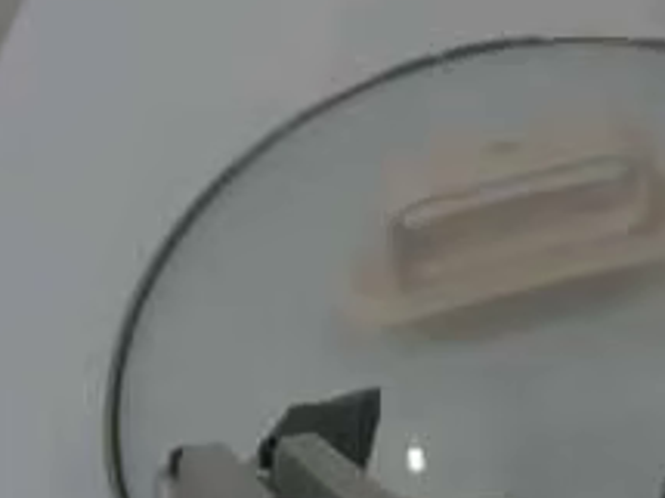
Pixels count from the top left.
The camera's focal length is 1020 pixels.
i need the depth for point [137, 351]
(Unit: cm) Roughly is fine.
37 cm.
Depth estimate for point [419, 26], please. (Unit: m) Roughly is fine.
0.47 m.
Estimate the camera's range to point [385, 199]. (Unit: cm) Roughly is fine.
32 cm.
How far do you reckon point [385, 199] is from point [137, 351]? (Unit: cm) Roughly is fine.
11 cm.
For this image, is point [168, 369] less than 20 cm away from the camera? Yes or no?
No.
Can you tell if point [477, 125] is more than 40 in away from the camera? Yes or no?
No.
